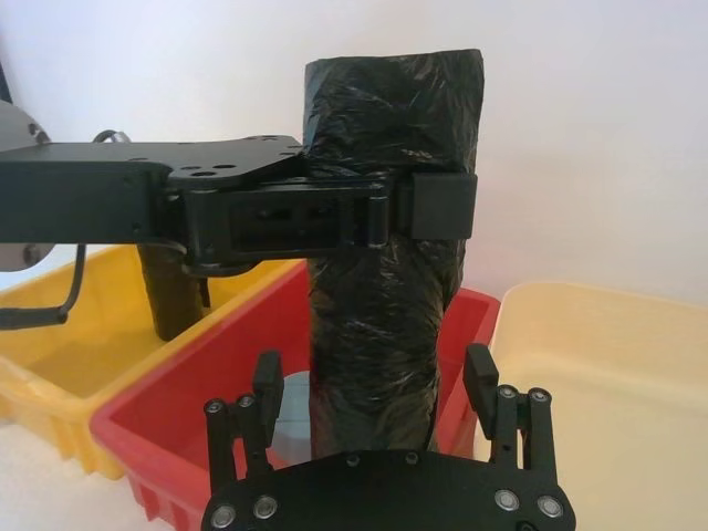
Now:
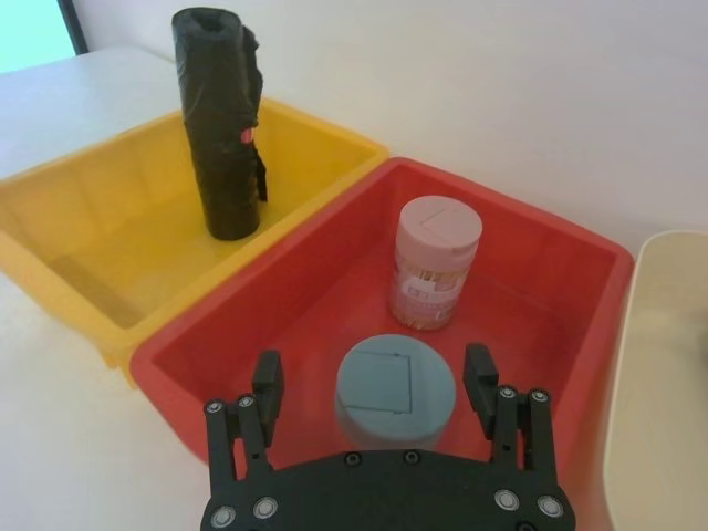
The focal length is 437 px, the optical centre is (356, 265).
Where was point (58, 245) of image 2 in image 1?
[15, 359]
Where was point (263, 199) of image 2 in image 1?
[206, 305]
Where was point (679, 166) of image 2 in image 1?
[527, 237]
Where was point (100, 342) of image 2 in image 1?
[63, 413]
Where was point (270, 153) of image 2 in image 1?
hidden
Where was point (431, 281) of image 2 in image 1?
hidden
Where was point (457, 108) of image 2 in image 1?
hidden
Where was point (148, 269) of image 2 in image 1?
[102, 372]
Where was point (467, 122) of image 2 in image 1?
hidden
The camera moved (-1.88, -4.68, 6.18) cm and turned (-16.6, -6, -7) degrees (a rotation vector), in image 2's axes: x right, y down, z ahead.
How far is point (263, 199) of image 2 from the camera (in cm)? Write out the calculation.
Same point in image 1: (206, 305)
Lens distortion: small
Without the rotation = (206, 305) rotated by (16.6, 6, 7) degrees = (257, 162)
Disparity in y = 162 - 199 = -37 px
Pixels from centre = 162 - 265 = -103 px
Depth = (focal length · move down - pixels from centre · move ahead) / disparity = (437 · (-4.68) - (-103) · 6.18) / (-37) = (-2045.16 - (-636.54)) / (-37) = -1408.62 / (-37) = 38.1 cm
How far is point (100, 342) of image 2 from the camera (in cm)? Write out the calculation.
Same point in image 1: (63, 413)
Lens distortion: small
Without the rotation = (63, 413) rotated by (16.6, 6, 7) degrees = (129, 247)
Disparity in y = 247 - 342 = -95 px
Pixels from centre = 247 - 265 = -18 px
Depth = (focal length · move down - pixels from centre · move ahead) / disparity = (437 · (-4.68) - (-18) · 6.18) / (-95) = (-2045.16 - (-111.24)) / (-95) = -1933.92 / (-95) = 20.4 cm
